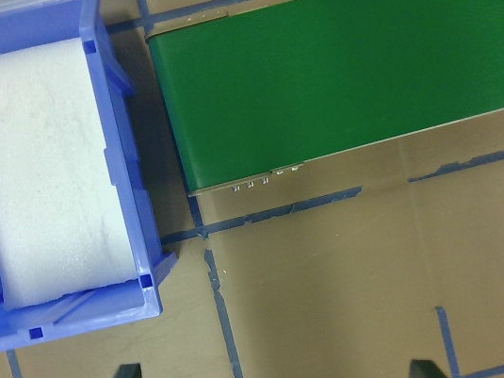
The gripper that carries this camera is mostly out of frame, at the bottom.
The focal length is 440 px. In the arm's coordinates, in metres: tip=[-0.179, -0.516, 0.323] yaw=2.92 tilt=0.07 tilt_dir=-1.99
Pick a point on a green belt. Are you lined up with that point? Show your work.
Green belt: at (340, 81)
Spot straight below the gripper: (245, 256)
Offset right in the image ~ 0.091 m
Offset up in the image ~ 0.174 m
Image right, in the arm's axes = (cos(yaw), sin(yaw)) = (cos(2.92), sin(2.92)) = (-0.976, 0.220)
Image up, in the arm's axes = (-sin(yaw), cos(yaw)) = (-0.220, -0.976)
Move = offset right * image right + offset up * image up = 0.091 * (-0.976, 0.220) + 0.174 * (-0.220, -0.976) = (-0.127, -0.150) m
Goal = tip + move = (-0.179, -0.516) + (-0.127, -0.150) = (-0.306, -0.666) m
Distance to move = sqrt((-0.127)**2 + (-0.150)**2) = 0.197 m
Lined up (within 0.02 m)? 0.197 >= 0.02, so no
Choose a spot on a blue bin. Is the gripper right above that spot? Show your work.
Blue bin: at (126, 176)
Spot straight below the gripper: (245, 256)
Offset right in the image ~ -0.099 m
Offset up in the image ~ 0.082 m
Image right, in the arm's axes = (cos(yaw), sin(yaw)) = (cos(2.92), sin(2.92)) = (-0.976, 0.220)
Image up, in the arm's axes = (-sin(yaw), cos(yaw)) = (-0.220, -0.976)
Move = offset right * image right + offset up * image up = -0.099 * (-0.976, 0.220) + 0.082 * (-0.220, -0.976) = (0.079, -0.102) m
Goal = tip + move = (-0.179, -0.516) + (0.079, -0.102) = (-0.100, -0.618) m
Distance to move = sqrt(0.079**2 + (-0.102)**2) = 0.129 m
Lined up (within 0.02 m)? 0.129 >= 0.02, so no
